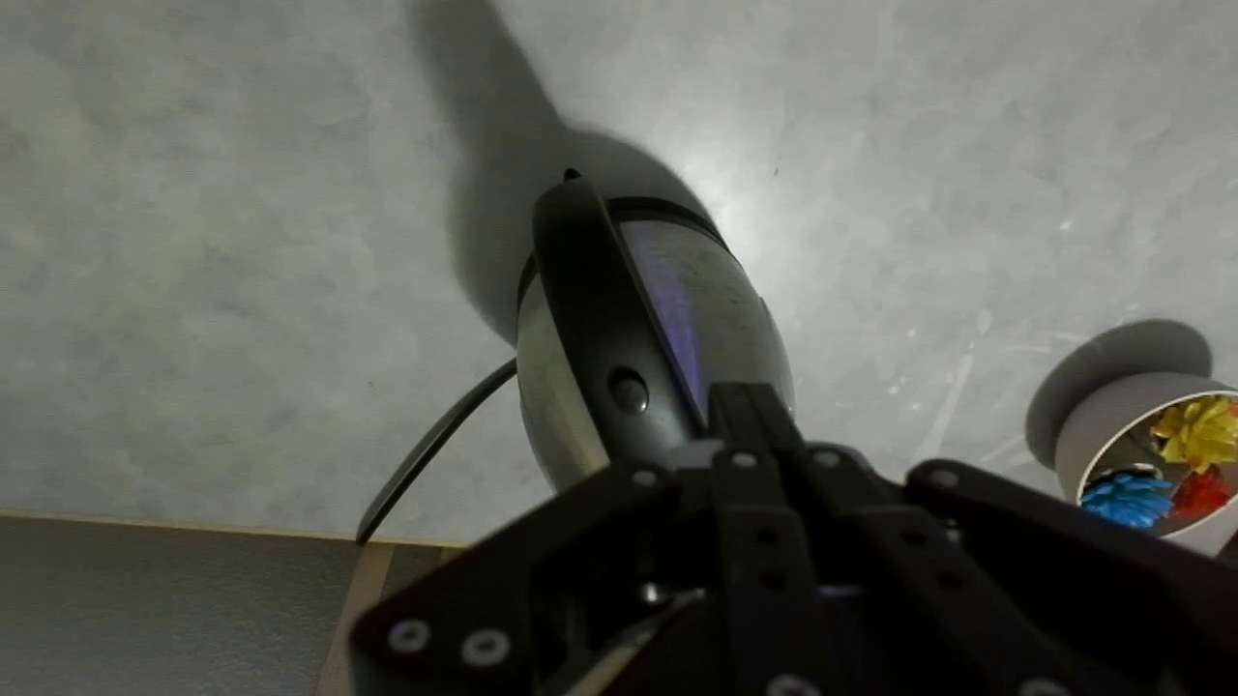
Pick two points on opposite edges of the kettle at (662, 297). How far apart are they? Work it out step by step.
Real size ≈ 13.6 cm
Opposite edges: (517, 349), (743, 269)
Size in the image = √((743 - 517)² + (349 - 269)²) = 240 px
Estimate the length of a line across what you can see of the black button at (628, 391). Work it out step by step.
Real size ≈ 1.9 cm
Opposite edges: (621, 367), (636, 413)
Size in the image = √((636 - 621)² + (413 - 367)²) = 48 px
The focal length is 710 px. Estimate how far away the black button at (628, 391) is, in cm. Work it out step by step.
Distance = focal length · real size / size in the image = 710 · 1.9 / 48 = 28.1 cm
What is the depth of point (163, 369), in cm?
49.9
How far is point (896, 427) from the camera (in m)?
0.590
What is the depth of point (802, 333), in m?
0.533
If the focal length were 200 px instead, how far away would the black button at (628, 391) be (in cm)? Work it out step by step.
Distance = focal length · real size / size in the image = 200 · 1.9 / 48 = 7.9 cm
